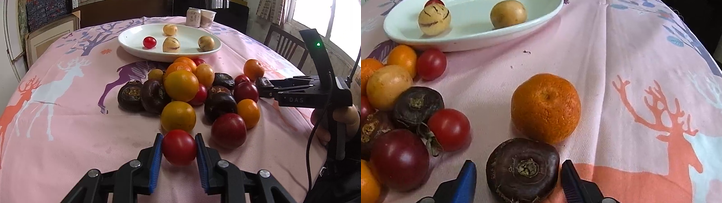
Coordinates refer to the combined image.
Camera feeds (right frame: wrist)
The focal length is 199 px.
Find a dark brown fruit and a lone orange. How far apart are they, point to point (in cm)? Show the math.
Dark brown fruit: at (522, 170), depth ≈ 10.5 cm
Lone orange: at (546, 108), depth ≈ 11.4 cm
Offset in the image plane ≈ 3.7 cm
Depth offset = 11.4 − 10.5 = 0.9 cm
Straight-line distance = √(offset in the image plane² + depth offset²) = √(3.7² + 0.9²) = 3.8 cm
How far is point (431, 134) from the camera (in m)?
0.114
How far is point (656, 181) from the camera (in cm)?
11.4
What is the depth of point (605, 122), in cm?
14.7
